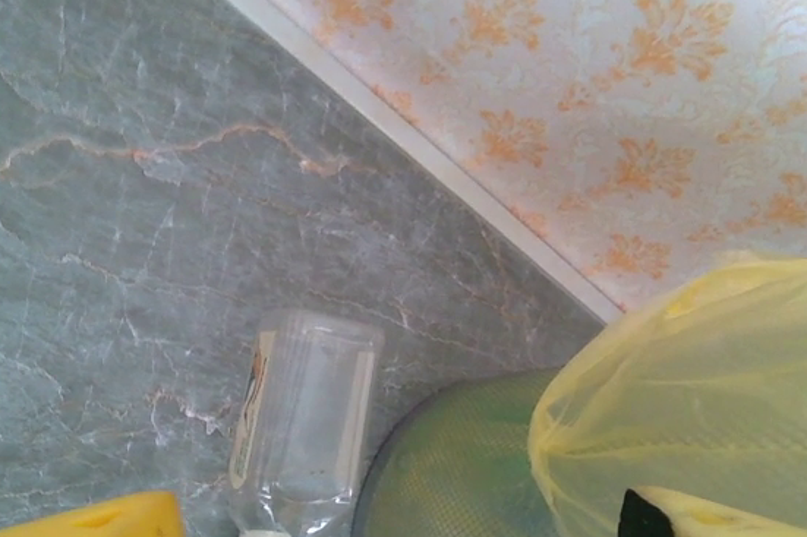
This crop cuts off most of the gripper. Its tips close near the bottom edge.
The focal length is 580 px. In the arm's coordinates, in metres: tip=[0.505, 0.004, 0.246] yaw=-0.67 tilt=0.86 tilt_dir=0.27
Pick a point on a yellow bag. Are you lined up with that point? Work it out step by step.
Yellow bag: pixel (721, 395)
Going straight down, the gripper lands at: (139, 458)
Error right in the image ≈ 0.101 m
Error up in the image ≈ 0.022 m
Image right, in the arm's axes = (cos(yaw), sin(yaw)) = (cos(-0.67), sin(-0.67)) = (0.784, -0.621)
Image up, in the arm's axes = (-sin(yaw), cos(yaw)) = (0.621, 0.784)
Move = error right * image right + error up * image up = 0.101 * (0.784, -0.621) + 0.022 * (0.621, 0.784) = (0.093, -0.045) m
New position = tip + move = (0.505, 0.004) + (0.093, -0.045) = (0.598, -0.041) m
Length of the move = sqrt(0.093^2 + (-0.045)^2) = 0.103 m
Lined up (within 0.02 m)? 0.103 >= 0.02, so no
